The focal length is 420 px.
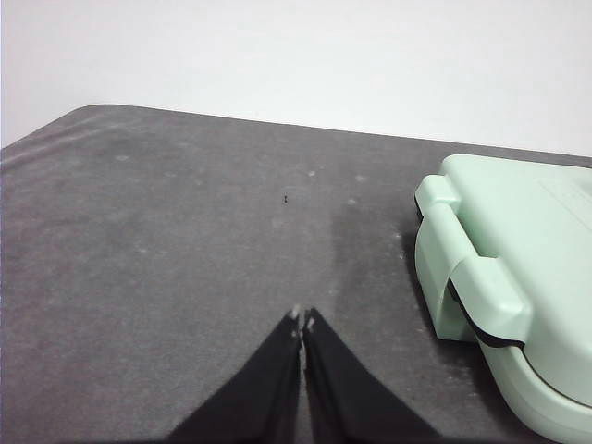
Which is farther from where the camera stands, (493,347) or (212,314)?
(212,314)

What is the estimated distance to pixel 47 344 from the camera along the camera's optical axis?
269mm

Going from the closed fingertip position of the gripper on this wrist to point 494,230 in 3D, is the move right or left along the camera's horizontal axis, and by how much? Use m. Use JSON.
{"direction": "right", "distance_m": 0.125}

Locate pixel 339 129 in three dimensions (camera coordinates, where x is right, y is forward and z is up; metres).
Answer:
(0.062, 0.714, 0.157)

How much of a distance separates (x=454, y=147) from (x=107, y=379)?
1.985 ft

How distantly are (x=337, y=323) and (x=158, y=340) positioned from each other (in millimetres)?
125

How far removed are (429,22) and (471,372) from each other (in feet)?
1.773

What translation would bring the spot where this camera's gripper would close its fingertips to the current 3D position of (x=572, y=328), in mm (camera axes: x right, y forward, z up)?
(127, 78, -21)

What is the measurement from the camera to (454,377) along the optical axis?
0.908ft

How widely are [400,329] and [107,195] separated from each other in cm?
32.2

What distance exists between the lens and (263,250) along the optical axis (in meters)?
0.381

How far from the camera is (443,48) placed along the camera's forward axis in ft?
2.145

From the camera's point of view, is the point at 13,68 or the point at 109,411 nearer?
the point at 109,411

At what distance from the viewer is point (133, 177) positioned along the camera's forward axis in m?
0.481

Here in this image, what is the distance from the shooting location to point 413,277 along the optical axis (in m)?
0.366

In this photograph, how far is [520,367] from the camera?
0.722ft

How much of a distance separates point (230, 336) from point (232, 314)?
0.020 meters

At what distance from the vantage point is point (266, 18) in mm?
629

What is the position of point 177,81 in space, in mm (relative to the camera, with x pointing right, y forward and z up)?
(-201, 675, 225)

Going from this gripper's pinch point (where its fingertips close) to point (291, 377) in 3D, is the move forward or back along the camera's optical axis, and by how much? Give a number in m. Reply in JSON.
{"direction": "back", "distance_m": 0.027}

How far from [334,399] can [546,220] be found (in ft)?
0.883

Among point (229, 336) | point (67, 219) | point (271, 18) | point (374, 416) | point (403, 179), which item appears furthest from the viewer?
point (271, 18)

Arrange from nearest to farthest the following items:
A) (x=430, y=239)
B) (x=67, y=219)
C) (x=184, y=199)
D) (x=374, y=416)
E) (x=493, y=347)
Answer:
(x=374, y=416)
(x=493, y=347)
(x=430, y=239)
(x=67, y=219)
(x=184, y=199)

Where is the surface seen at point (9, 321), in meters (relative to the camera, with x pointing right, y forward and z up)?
(-0.196, 0.282, -0.066)

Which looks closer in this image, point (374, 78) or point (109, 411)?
point (109, 411)

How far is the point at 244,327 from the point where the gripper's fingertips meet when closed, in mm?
184

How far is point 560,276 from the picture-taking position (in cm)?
23.3
